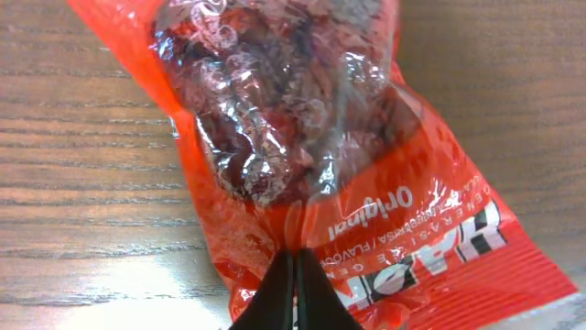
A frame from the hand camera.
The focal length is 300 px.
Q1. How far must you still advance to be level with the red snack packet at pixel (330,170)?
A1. 3.0 centimeters.

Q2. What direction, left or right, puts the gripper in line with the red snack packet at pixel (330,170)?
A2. Right.

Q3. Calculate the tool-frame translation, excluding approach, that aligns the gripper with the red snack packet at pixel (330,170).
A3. 1.5 centimeters right; 2.2 centimeters up.

